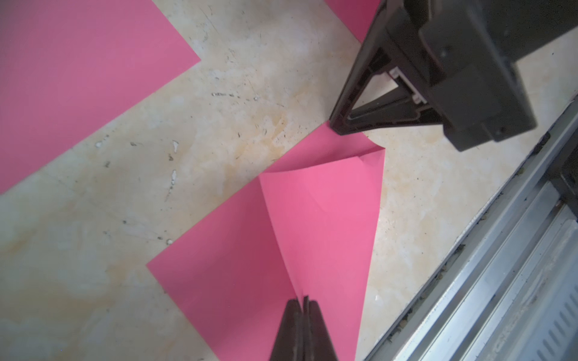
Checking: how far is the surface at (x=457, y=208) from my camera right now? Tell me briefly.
It's about 19 centimeters away.
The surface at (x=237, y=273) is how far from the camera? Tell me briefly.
The depth is 14 centimeters.
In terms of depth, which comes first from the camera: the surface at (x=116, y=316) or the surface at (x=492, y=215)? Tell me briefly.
Looks like the surface at (x=116, y=316).
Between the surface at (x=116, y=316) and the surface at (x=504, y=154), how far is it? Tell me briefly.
Roughly 35 centimeters.
